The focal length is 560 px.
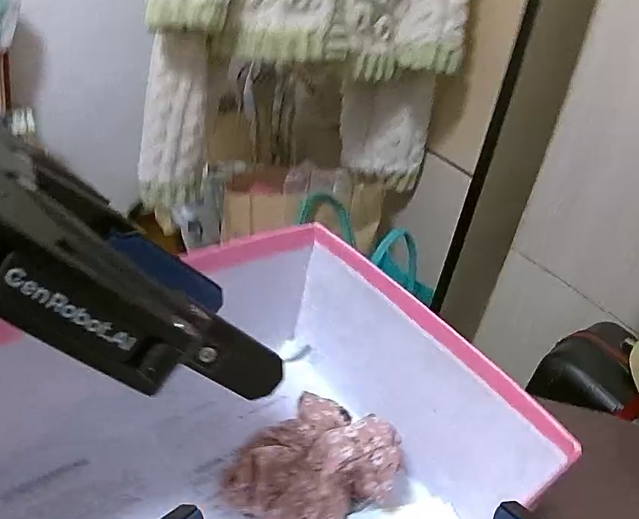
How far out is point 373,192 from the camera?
1166 millimetres

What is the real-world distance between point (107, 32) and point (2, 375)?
129.4cm

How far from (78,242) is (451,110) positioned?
1091mm

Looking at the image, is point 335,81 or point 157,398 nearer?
point 157,398

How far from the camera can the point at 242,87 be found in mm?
1423

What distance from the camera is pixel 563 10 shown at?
0.949 m

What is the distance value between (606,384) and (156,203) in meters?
0.810

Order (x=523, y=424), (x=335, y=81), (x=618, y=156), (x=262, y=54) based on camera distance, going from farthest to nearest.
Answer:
(x=335, y=81) → (x=262, y=54) → (x=618, y=156) → (x=523, y=424)

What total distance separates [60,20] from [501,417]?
137.9 centimetres

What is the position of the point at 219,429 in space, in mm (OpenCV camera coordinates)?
(-63, 105, 338)

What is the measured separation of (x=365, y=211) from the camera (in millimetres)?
1160

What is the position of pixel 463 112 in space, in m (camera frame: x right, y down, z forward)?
(0.285, -0.310, 1.101)

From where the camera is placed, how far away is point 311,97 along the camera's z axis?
4.461 ft

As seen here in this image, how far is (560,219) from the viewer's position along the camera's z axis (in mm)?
875

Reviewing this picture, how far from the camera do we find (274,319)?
37.2 cm

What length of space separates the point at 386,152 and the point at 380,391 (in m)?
0.902

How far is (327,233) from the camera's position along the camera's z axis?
34.4cm

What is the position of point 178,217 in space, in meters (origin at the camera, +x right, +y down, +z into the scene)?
(-0.331, -0.107, 1.313)

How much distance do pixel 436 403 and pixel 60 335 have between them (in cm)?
22.0

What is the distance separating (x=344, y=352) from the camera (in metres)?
0.350

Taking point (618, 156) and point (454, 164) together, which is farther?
point (454, 164)

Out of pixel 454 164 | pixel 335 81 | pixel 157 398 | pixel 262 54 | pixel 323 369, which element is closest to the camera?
pixel 157 398

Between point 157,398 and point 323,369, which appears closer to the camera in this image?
point 157,398
